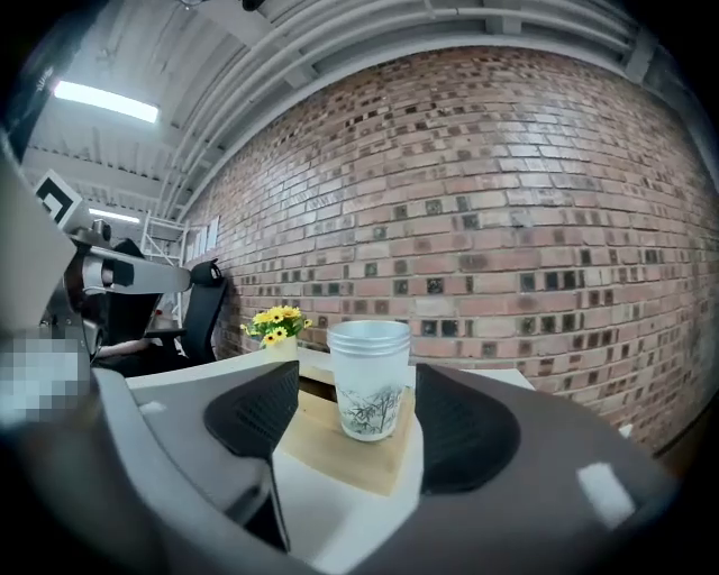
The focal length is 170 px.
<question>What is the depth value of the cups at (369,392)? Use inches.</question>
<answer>Depth: 4.2 in.</answer>
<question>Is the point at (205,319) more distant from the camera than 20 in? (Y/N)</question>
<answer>Y</answer>
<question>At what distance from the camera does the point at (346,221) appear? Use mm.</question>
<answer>About 559 mm.</answer>
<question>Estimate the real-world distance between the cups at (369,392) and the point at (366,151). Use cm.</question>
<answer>They're about 71.3 cm apart.</answer>
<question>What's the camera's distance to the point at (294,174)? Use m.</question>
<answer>Roughly 0.704 m.</answer>
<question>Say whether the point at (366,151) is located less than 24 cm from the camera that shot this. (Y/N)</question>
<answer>N</answer>
